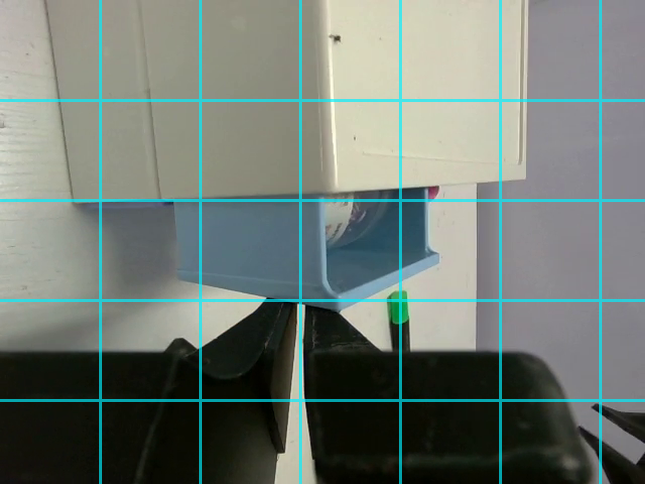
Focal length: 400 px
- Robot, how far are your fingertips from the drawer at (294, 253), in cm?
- 4.1 cm
